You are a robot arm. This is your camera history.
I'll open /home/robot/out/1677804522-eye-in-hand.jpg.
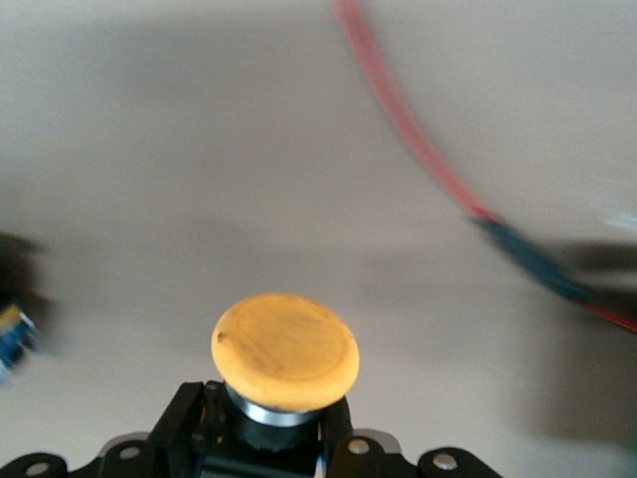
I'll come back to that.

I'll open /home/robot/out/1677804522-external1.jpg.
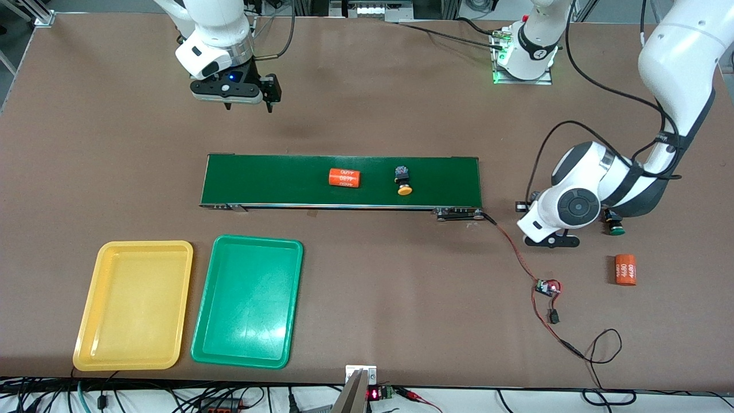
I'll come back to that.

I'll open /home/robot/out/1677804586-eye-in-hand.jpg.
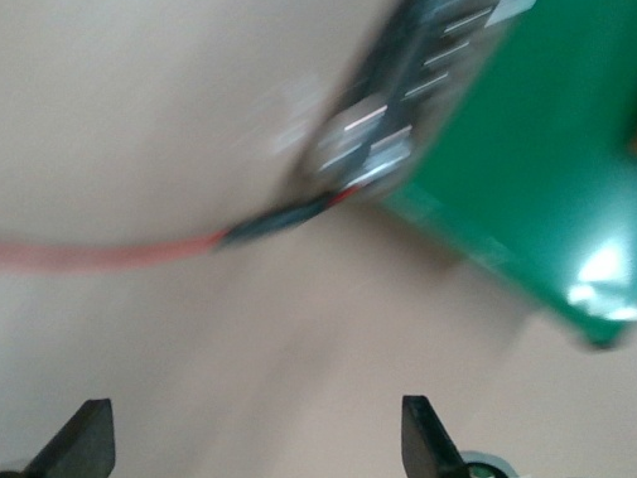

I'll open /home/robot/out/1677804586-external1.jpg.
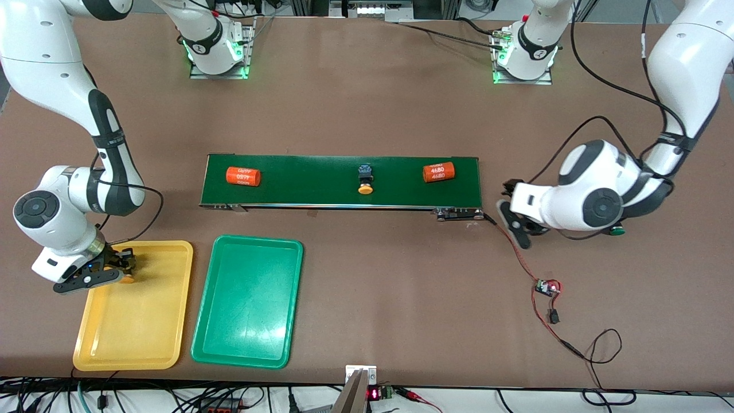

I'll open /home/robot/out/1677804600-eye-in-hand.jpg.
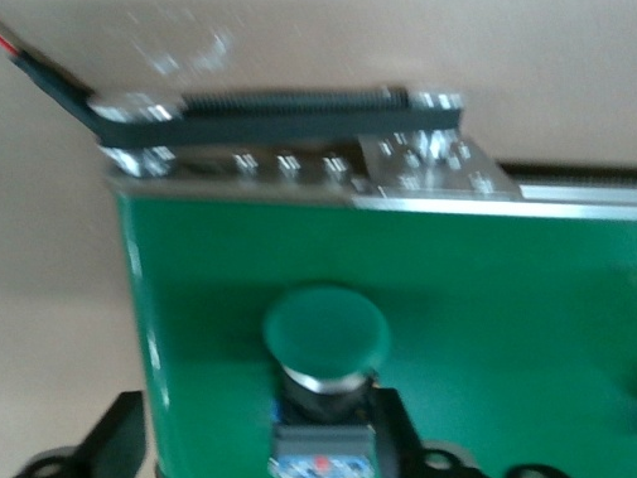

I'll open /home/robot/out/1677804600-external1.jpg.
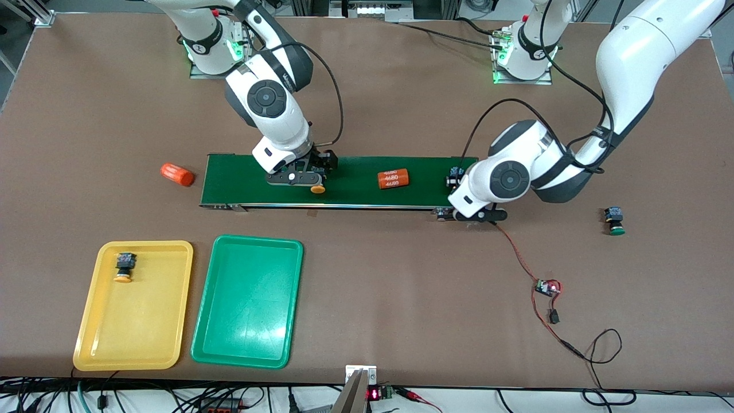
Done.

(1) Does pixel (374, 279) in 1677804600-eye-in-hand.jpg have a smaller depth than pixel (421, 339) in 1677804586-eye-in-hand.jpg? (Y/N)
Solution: Y.
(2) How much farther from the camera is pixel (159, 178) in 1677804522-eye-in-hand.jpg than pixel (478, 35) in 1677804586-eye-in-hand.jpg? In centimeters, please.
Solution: 3.1cm.
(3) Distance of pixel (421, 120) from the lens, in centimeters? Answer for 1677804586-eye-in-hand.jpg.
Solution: 18.6cm.
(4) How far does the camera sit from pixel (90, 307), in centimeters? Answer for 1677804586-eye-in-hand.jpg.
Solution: 22.4cm.
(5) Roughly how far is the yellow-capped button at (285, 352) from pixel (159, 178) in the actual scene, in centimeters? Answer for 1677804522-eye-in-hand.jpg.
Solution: 12.8cm.
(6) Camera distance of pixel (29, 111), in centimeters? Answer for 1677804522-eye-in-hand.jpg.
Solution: 21.1cm.
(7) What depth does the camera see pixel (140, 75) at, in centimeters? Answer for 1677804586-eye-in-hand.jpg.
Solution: 20.7cm.
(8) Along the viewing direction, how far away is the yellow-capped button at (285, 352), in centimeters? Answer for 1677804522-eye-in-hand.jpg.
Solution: 12.3cm.
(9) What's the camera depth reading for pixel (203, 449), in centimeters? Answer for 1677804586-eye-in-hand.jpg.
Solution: 26.3cm.
